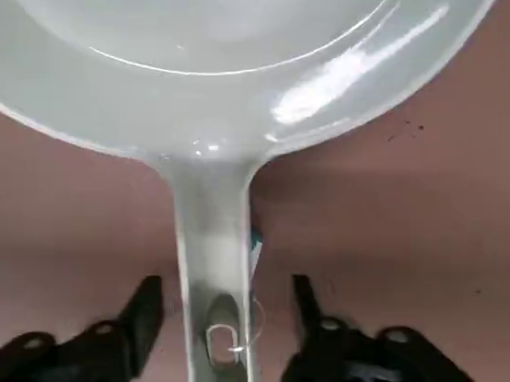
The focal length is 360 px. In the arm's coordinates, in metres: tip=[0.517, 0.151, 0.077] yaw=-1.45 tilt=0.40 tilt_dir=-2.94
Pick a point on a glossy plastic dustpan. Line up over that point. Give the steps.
Glossy plastic dustpan: pixel (230, 61)
Going straight down, the gripper lands at: (229, 261)
Gap right in the image ≈ 0.003 m
Gap up in the image ≈ 0.081 m
Image right, in the arm's axes = (cos(yaw), sin(yaw)) = (cos(-1.45), sin(-1.45)) = (0.121, -0.993)
Image up, in the arm's axes = (-sin(yaw), cos(yaw)) = (0.993, 0.121)
Move = gap right · image right + gap up · image up = 0.003 · (0.121, -0.993) + 0.081 · (0.993, 0.121) = (0.081, 0.007) m
New position = tip + move = (0.517, 0.151) + (0.081, 0.007) = (0.598, 0.158) m
Distance to move = √(0.081² + 0.007²) = 0.081 m
Lined up to begin with (within 0.02 m)? 0.081 ≥ 0.02, so no
